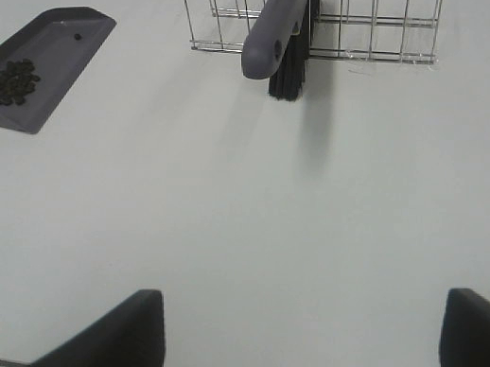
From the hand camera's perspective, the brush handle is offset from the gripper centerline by 2.8 inches up.
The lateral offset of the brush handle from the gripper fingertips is 0.5 inches left.
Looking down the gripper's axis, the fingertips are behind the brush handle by 12.5 inches.
